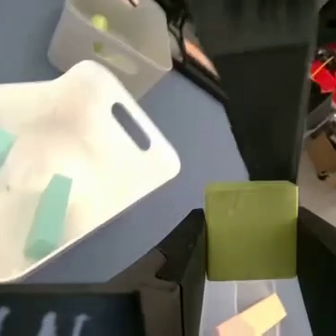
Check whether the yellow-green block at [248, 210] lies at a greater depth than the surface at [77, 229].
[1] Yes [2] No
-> 2
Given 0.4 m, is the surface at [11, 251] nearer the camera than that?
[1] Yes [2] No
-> 1
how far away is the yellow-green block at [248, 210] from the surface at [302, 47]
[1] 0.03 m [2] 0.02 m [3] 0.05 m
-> 3
